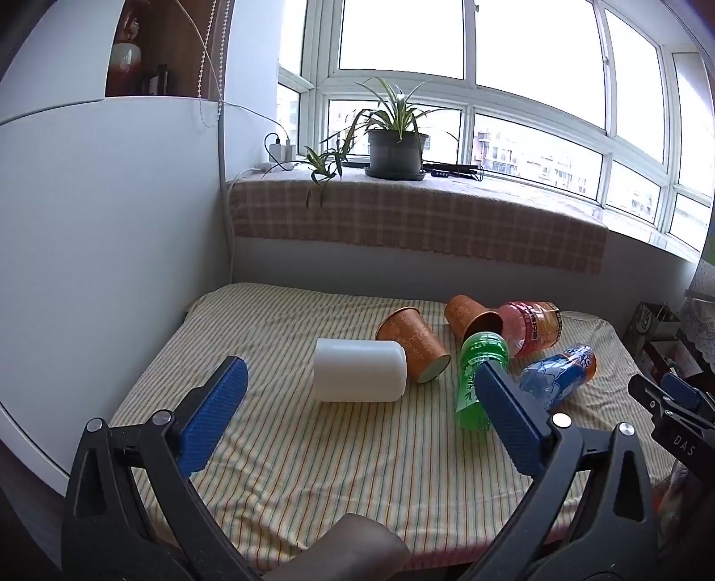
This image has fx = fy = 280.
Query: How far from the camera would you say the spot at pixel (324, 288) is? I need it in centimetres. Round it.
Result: 63
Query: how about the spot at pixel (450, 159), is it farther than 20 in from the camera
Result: Yes.
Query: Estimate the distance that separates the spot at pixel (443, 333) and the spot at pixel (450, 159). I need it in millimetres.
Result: 1044
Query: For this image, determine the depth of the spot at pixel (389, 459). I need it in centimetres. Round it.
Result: 23
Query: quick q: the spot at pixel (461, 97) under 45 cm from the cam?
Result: No.
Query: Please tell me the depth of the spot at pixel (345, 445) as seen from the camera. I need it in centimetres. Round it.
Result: 25
